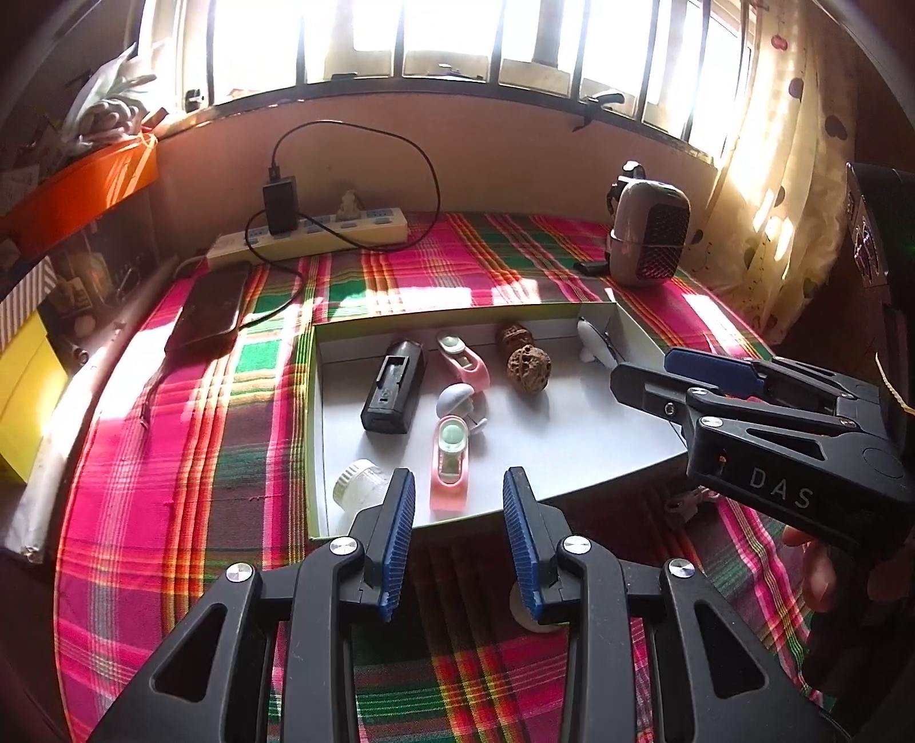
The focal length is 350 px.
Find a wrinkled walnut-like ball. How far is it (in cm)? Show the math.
Position in the image: (529, 364)
Endpoints: (521, 391), (535, 347)
Apparent size = √((535 - 521)² + (391 - 347)²) = 46 px
Real size ≈ 3.0 cm
Depth = focal length × real size / apparent size = 350 × 3.0 / 46 = 22.8 cm
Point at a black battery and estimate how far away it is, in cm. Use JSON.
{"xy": [389, 408], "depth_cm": 19.2}
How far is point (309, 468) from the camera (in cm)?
14.8
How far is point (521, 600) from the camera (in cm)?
14.3
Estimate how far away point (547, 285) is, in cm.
35.2
